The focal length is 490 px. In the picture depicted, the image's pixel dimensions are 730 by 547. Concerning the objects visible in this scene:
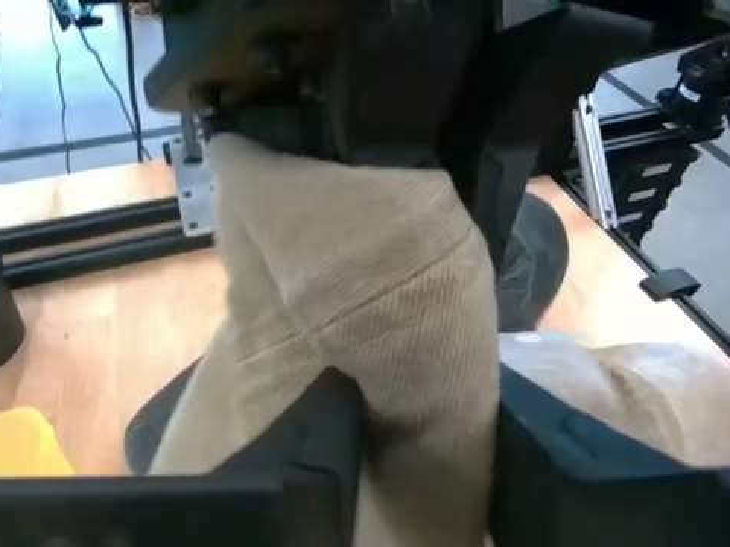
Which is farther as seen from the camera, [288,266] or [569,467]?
[288,266]

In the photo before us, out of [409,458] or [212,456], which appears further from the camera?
[212,456]

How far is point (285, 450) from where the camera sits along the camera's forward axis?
0.06 meters

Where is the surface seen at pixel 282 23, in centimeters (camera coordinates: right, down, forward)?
(-1.2, -3.8, 7.4)

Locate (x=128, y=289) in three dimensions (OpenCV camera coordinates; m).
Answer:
(-0.220, 0.015, 0.455)

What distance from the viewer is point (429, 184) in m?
0.08

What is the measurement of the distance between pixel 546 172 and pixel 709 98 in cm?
26.7

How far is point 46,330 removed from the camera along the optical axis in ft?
1.38

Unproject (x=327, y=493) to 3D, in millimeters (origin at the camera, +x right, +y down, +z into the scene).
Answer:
(-4, 26, 58)

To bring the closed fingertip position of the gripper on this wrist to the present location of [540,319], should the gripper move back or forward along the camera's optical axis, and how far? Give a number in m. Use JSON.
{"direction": "forward", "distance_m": 0.314}

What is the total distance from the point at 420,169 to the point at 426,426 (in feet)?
0.14

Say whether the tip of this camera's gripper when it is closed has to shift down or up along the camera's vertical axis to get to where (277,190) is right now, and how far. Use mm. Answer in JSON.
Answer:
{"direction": "up", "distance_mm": 35}

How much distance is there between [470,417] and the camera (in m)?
0.08

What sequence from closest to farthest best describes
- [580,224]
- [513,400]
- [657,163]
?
[513,400], [580,224], [657,163]

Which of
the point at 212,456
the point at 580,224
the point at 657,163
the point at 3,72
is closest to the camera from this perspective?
the point at 212,456

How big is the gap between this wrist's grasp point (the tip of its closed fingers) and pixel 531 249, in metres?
0.36

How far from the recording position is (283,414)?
75 millimetres

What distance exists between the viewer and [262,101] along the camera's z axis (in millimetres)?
90

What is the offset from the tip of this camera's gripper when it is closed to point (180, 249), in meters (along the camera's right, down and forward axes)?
(-0.192, -0.044, 0.378)

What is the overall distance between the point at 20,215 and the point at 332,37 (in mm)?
555

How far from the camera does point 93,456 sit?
0.35 metres

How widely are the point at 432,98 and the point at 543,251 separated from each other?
1.293 feet

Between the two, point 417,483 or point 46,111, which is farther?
point 46,111

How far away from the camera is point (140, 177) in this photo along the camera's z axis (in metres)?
0.55

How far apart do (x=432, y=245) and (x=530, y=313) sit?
0.36m

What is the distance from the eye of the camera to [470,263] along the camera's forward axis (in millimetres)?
78

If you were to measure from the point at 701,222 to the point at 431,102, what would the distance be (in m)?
1.90
